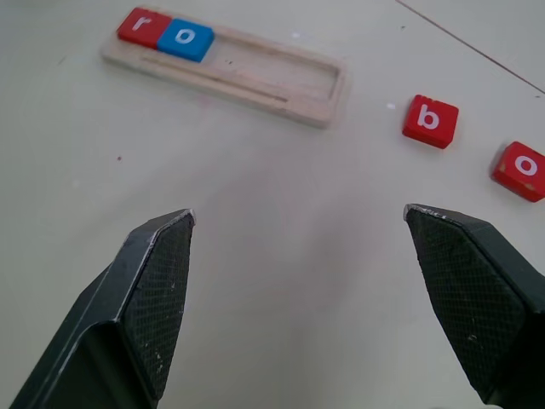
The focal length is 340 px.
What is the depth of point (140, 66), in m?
0.241
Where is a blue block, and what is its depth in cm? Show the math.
Pixel: (188, 40)
Opposite edges: (163, 33), (209, 46)
Apparent span = √((209 - 163)² + (46 - 33)²) = 48 px
Real span ≈ 3.4 cm
Depth = focal length × real span / apparent span = 340 × 3.4 / 48 = 24.1 cm
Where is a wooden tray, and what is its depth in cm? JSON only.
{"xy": [294, 83], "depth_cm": 24.3}
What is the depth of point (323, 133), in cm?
22.5
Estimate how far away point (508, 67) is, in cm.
26.1
